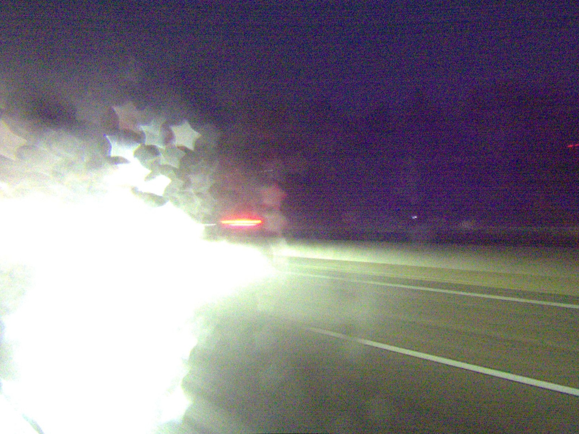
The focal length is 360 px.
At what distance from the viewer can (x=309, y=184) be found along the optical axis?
43163 mm

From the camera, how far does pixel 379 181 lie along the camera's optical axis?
3635 centimetres

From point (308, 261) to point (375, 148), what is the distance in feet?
101

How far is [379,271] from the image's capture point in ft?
32.5

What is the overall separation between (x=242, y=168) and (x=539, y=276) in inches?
2482

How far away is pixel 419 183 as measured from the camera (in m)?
37.8

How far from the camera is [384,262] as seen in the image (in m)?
9.93

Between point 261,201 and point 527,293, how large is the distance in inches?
1232

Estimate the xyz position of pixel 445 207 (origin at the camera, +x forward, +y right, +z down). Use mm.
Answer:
(31933, 13872, -786)

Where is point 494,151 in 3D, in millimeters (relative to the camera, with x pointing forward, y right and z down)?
(35312, 20298, -6309)

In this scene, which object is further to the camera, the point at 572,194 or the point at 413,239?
the point at 572,194

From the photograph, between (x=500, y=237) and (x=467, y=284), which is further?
(x=500, y=237)

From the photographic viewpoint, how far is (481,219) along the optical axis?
98.3 ft

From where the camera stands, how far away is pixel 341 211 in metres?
37.4

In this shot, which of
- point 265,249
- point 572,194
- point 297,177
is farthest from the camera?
point 297,177

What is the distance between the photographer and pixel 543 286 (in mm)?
7425

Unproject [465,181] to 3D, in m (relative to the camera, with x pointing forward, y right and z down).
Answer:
(30.98, 15.26, -2.97)

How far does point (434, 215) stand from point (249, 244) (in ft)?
77.2

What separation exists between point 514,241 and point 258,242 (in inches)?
321

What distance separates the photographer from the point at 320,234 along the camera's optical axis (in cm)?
1419

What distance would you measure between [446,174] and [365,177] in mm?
9382

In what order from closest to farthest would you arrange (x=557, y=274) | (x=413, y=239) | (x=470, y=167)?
(x=557, y=274)
(x=413, y=239)
(x=470, y=167)
